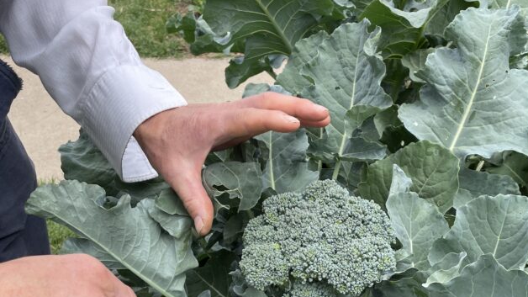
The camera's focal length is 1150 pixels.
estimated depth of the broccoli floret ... 1032 millimeters
